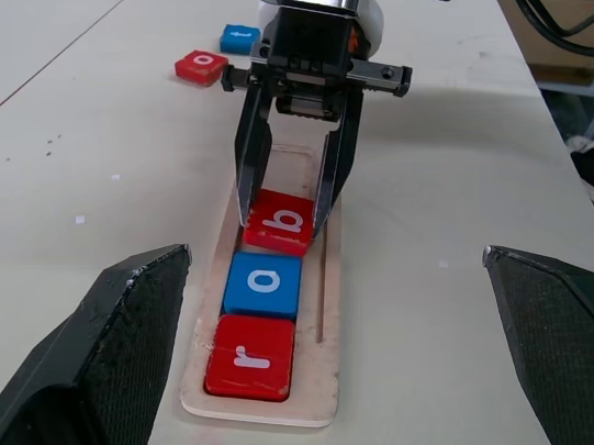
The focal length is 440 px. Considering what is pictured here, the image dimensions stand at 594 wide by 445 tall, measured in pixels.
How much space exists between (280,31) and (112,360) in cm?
16.5

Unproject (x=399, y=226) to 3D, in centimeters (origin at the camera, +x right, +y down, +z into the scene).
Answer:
(5.5, 0.3, 23.3)

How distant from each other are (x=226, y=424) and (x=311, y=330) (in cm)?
5.0

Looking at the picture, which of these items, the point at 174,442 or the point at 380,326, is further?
the point at 380,326

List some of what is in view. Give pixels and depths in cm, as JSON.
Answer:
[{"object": "tray", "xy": [327, 325], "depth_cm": 18.3}]

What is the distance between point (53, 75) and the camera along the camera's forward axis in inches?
12.21

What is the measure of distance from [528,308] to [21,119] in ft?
0.980

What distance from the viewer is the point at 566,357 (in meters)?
0.072

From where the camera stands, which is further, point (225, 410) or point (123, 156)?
point (123, 156)

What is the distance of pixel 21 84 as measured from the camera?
11.73 inches

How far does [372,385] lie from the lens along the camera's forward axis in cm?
17.0

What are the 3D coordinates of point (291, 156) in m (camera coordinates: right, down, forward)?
(-0.003, -0.040, 0.263)

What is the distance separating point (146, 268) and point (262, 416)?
0.331ft

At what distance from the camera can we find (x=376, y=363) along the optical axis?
17.7 centimetres

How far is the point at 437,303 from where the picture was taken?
0.657 ft

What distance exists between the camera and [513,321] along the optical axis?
3.53 inches

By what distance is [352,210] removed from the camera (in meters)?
0.239
